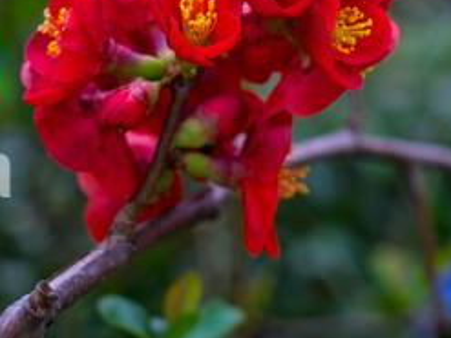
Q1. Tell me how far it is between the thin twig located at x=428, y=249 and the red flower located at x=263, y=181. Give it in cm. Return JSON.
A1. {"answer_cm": 20.3}

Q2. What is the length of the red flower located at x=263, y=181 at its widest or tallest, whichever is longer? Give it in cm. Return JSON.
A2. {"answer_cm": 4.3}

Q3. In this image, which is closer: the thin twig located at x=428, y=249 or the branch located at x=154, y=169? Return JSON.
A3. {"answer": "branch"}

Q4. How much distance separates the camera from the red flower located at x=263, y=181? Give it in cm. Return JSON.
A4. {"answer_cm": 55.7}

